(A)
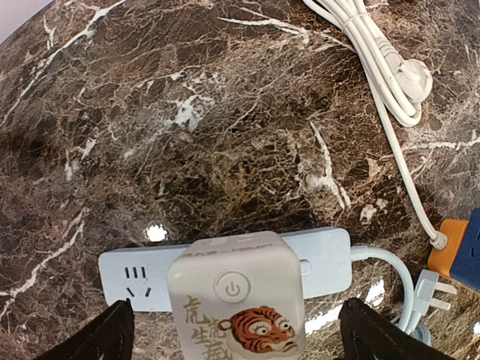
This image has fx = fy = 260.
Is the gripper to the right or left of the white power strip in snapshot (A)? right
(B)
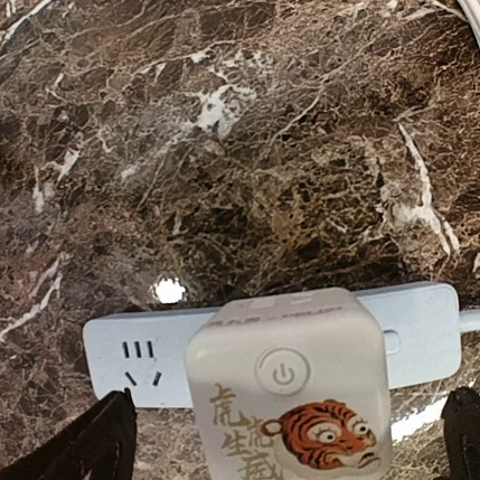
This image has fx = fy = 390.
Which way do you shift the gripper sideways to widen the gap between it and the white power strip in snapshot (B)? right
